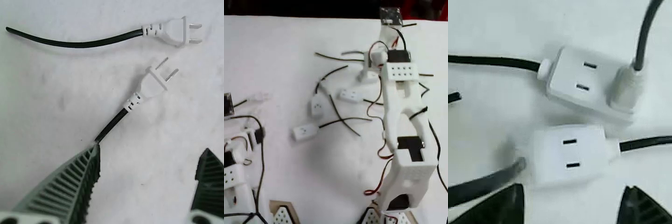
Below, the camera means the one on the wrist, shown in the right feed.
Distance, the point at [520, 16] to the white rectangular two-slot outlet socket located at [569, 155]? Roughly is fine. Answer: 87 millimetres
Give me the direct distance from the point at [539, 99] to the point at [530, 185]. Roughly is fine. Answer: 47 millimetres
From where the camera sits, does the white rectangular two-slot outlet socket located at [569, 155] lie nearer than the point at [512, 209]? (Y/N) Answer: N
